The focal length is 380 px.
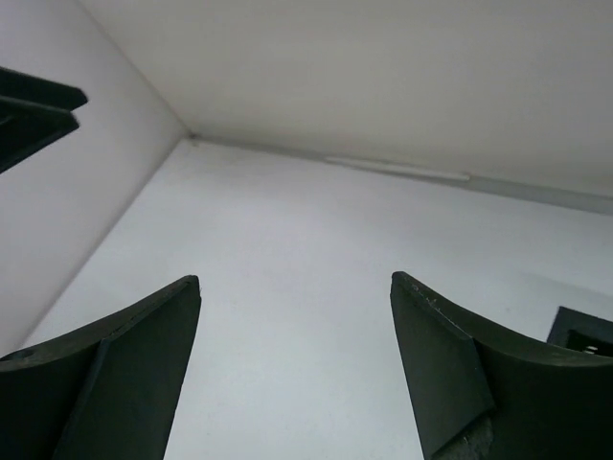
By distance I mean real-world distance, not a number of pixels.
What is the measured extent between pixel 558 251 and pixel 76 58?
822 millimetres

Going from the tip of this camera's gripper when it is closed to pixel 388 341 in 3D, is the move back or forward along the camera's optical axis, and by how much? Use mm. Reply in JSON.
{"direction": "forward", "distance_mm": 300}

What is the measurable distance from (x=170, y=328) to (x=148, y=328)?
0.63 inches

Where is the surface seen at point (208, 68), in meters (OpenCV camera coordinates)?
(-0.168, -0.276, 0.633)

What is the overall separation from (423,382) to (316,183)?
21.20 inches

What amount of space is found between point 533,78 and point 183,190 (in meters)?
0.624

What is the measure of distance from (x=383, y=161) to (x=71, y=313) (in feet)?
2.079

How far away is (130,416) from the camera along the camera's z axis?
9.1 centimetres

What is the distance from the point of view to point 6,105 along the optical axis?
238 mm

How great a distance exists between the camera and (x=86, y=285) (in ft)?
2.400

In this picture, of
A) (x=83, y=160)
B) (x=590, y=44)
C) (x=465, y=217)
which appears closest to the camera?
(x=590, y=44)

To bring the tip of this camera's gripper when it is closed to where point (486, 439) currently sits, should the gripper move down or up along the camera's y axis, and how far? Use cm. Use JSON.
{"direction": "down", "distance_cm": 2.0}

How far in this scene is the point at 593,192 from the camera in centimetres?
45.3

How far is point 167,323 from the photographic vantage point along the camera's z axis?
114 millimetres

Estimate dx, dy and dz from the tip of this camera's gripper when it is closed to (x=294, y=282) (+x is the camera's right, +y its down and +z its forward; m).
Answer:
(-0.015, 0.052, 0.395)

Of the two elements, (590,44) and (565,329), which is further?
(590,44)

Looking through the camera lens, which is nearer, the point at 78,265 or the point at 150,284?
the point at 150,284

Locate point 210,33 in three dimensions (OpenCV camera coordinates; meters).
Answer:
(-0.145, -0.295, 0.554)

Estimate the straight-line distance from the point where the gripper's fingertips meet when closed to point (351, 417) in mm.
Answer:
334

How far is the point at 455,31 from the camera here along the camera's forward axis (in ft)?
1.208

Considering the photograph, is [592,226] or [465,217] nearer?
[592,226]

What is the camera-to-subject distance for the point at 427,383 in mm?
105

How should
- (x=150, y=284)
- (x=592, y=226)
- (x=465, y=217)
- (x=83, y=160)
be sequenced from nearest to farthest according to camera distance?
(x=592, y=226)
(x=465, y=217)
(x=150, y=284)
(x=83, y=160)

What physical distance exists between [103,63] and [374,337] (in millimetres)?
704

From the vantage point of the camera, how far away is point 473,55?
14.98 inches

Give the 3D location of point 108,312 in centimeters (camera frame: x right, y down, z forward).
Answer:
(-35.4, 14.2, 66.5)

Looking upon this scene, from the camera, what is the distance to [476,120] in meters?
0.451
